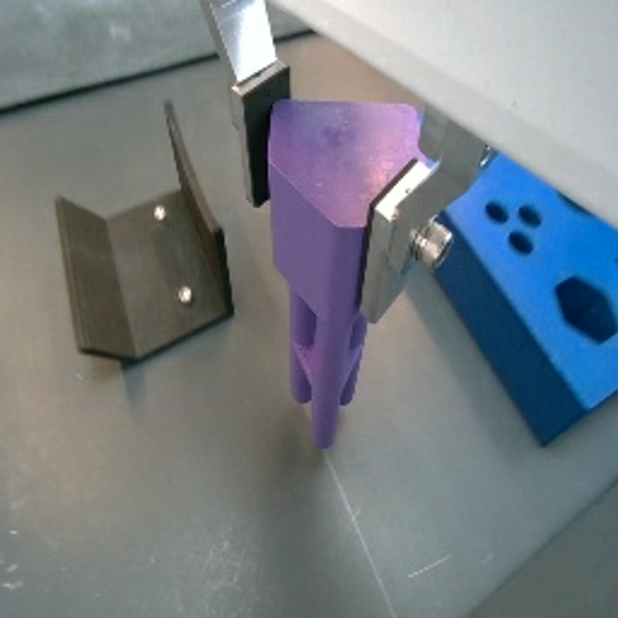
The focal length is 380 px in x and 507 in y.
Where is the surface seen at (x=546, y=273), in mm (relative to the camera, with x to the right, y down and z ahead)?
(176, -19, 269)

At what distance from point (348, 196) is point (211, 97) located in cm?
36.5

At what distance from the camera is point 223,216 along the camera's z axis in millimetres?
349

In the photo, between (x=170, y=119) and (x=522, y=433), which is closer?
(x=522, y=433)

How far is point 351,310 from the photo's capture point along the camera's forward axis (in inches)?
5.71

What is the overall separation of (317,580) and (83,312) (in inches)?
7.95

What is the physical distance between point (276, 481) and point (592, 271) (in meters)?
0.25

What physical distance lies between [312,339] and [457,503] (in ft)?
0.45

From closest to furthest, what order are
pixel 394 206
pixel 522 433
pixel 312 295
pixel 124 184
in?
pixel 394 206 → pixel 312 295 → pixel 522 433 → pixel 124 184

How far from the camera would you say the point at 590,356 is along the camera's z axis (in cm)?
24.0

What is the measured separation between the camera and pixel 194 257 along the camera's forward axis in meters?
0.32

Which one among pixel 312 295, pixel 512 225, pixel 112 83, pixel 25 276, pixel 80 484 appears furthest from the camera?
pixel 112 83

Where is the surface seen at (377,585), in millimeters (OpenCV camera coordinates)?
(45, 124, 223)

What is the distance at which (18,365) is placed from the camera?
0.28 metres

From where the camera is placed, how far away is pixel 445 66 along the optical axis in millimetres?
69

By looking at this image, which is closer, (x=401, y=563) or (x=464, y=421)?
(x=401, y=563)

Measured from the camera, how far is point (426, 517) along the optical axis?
0.789ft

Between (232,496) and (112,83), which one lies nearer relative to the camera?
(232,496)

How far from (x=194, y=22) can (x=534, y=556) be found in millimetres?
515

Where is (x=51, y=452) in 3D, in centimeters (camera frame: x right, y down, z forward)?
(-16.7, 7.2, 24.8)

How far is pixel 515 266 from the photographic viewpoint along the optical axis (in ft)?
0.89

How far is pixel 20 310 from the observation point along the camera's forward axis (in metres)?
0.30

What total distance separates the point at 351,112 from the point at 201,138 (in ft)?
0.97
